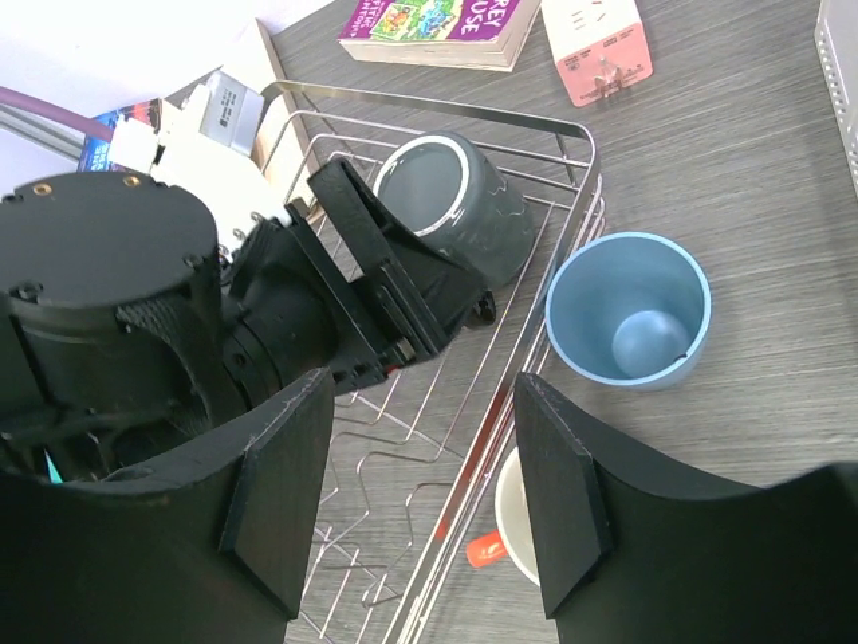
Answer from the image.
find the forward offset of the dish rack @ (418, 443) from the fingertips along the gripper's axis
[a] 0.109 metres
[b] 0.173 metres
a

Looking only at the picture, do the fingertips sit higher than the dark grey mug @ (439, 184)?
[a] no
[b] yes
a

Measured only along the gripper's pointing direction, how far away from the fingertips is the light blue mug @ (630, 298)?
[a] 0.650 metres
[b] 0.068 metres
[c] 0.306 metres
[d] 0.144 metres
d

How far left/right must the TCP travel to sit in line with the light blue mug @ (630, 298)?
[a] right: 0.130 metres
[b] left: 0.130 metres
a

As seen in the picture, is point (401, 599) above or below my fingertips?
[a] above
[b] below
b

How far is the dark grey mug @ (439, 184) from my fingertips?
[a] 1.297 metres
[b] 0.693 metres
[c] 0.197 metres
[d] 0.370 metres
c

